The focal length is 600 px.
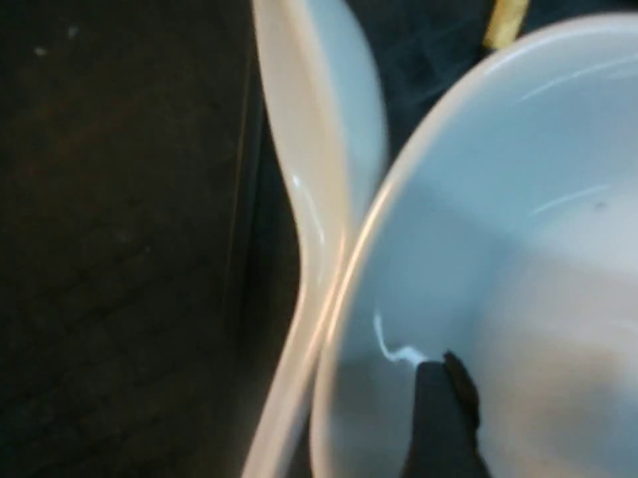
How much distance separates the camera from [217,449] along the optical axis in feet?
0.57

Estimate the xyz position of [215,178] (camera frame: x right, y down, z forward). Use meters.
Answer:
(-0.029, -0.017, 0.170)

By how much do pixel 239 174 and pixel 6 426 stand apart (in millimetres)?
106

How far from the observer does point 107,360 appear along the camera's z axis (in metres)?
0.18

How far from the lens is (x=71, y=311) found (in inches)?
7.11

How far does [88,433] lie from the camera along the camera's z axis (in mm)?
181

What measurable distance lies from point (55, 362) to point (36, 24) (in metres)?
0.10

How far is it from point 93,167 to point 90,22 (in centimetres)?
4.1

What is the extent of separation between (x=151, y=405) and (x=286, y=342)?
4.8 centimetres

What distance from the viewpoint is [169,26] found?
0.556ft

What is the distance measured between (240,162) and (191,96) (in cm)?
2.3

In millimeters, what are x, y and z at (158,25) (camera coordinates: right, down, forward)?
(-44, -59, 170)

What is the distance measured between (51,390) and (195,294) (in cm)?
5.4

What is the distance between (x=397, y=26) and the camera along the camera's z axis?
159mm

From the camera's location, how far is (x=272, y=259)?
0.17 m

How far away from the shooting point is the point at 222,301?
0.563ft

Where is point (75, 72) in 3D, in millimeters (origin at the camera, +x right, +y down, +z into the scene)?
(-69, -48, 176)

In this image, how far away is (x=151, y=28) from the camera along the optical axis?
0.559ft
